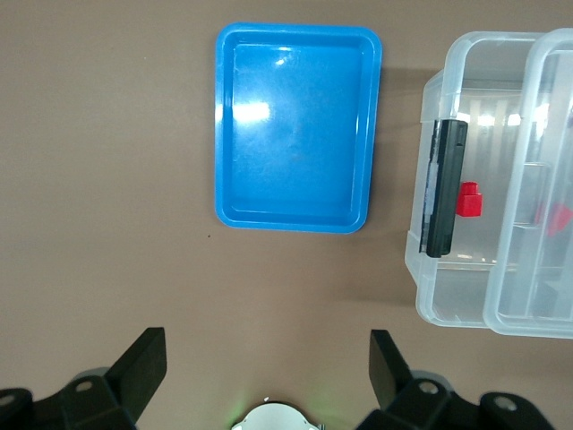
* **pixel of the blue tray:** column 299, row 133
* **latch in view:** yes
